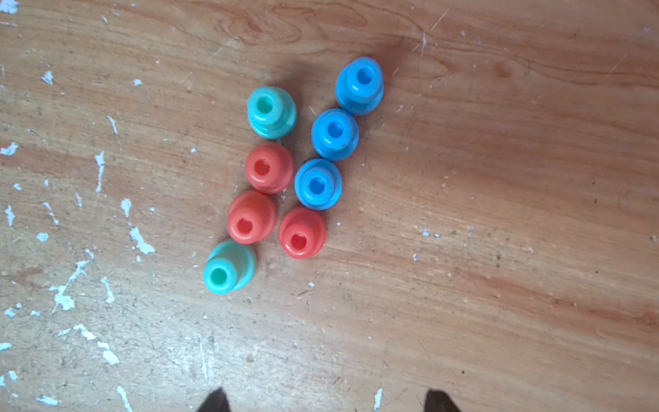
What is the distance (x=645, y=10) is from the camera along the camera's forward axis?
21.4 cm

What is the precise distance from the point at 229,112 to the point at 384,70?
3.56 inches

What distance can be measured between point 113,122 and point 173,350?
12.8cm

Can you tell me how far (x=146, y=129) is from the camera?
0.711ft

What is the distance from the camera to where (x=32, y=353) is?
8.88 inches

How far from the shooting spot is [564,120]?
0.22m

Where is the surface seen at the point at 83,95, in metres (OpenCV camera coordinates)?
(-0.140, -0.059, 0.215)

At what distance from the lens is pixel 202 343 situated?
22.6cm

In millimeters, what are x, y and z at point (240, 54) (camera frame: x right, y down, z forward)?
(-50, -80, 214)

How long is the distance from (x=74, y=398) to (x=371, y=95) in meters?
0.23

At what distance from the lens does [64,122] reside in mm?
216

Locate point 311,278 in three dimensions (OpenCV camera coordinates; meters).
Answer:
(-0.011, 0.039, 0.223)

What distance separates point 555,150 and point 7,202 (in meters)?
0.32

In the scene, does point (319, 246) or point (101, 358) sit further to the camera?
point (101, 358)

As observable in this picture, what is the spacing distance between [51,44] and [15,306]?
142 mm

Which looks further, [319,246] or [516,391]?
[516,391]

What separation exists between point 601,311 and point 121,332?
282 mm

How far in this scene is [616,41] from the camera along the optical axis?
215mm

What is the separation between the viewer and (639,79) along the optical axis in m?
0.22

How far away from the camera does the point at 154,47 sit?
0.21 metres

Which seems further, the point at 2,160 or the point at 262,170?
the point at 2,160
